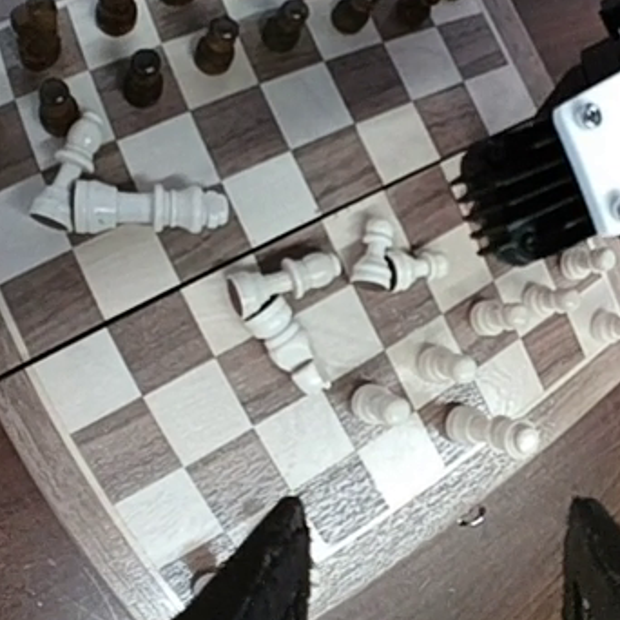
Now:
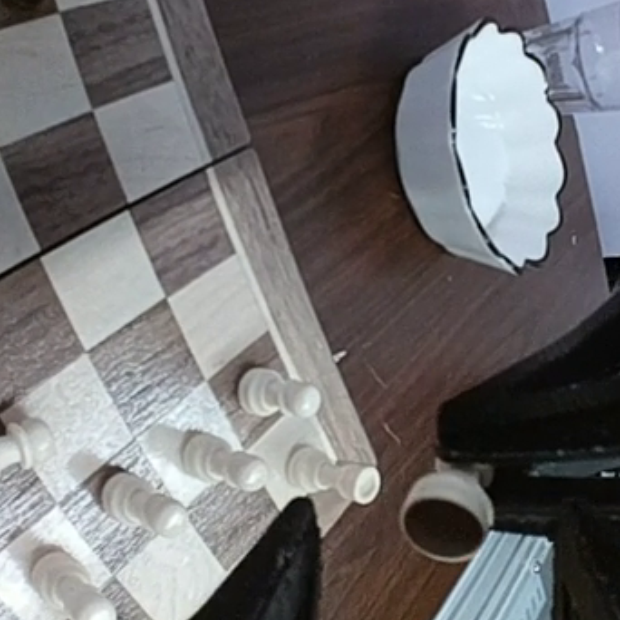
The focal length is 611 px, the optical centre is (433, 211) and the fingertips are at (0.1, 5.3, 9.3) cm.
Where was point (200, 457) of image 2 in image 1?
[535, 298]
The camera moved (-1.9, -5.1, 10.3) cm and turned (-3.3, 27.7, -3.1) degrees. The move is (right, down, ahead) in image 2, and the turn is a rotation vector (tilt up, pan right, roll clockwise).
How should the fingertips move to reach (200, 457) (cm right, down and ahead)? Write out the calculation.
In image 1: (535, 298)
Lens distortion: too large to triangulate
Depth by eye ≈ 16.2 cm
Right of the camera ≈ -6.9 cm
Down from the camera ≈ 7.3 cm
From the fingertips = (right, down, depth) − fingertips = (-6.9, 7.3, 16.2) − (0.1, 5.3, 9.3) = (-7.0, 2.0, 6.9) cm
Is that point where the fingertips would close? no
